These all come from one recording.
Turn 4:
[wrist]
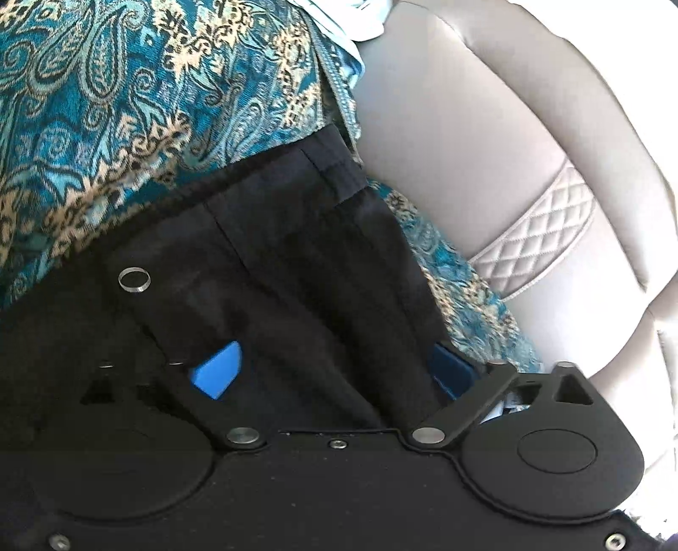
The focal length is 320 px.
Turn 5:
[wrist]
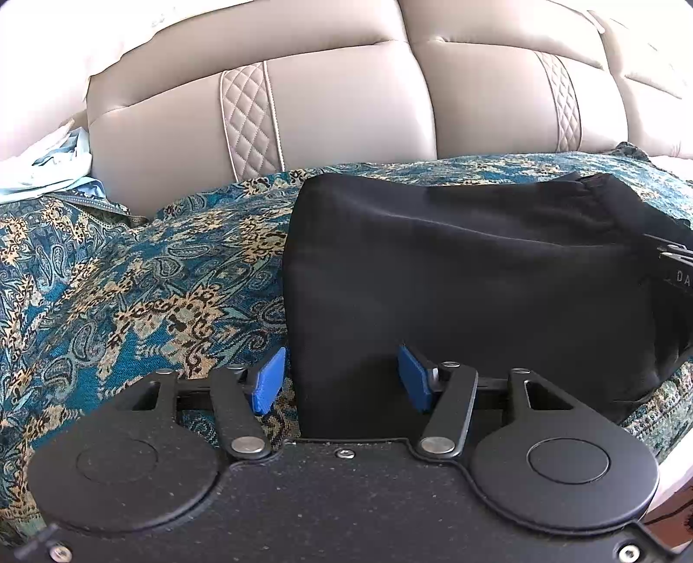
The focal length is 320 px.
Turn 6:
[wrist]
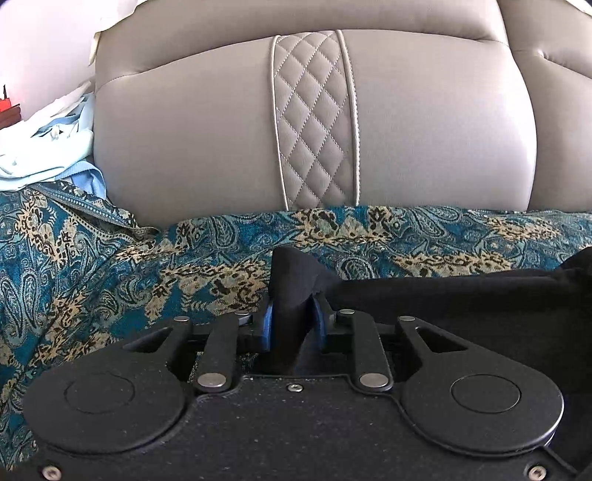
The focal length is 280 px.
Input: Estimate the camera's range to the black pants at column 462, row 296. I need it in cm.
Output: 13.8
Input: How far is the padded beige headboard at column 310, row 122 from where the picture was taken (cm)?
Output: 28.0
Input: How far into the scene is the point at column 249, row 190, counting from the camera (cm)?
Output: 31.6
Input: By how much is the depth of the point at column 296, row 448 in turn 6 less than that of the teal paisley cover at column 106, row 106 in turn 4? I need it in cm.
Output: 8.3
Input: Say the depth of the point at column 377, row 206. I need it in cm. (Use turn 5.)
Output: 23.2
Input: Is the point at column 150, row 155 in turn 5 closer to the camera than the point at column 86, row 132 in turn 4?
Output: No.
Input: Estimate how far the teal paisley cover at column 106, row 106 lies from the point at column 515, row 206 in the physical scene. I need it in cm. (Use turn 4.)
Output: 43.5
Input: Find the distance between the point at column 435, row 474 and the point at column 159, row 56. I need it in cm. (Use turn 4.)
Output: 23.7
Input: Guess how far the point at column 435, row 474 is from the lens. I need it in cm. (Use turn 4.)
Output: 4.7
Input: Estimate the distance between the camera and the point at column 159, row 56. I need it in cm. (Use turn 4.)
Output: 14.3
